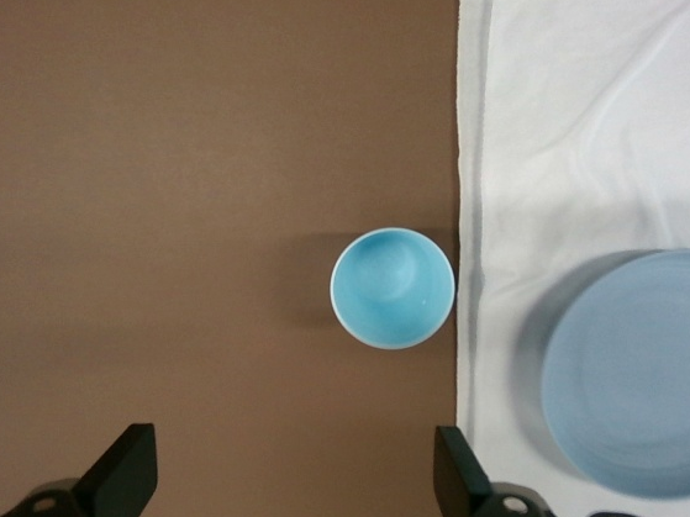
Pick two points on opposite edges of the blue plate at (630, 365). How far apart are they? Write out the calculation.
Physical size ≈ 18.3 cm
Edges: (628, 263), (628, 492)
Size in pixels = 492 - 263 = 229 px
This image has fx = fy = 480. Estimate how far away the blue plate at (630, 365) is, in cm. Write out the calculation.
Depth = focal length * physical size / size in pixels = 480 * 18.3 / 229 = 38.4 cm
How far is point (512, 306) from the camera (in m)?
0.376
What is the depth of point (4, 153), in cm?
37.3
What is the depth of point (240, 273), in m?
0.381
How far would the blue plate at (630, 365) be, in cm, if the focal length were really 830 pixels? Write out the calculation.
Depth = focal length * physical size / size in pixels = 830 * 18.3 / 229 = 66.3 cm
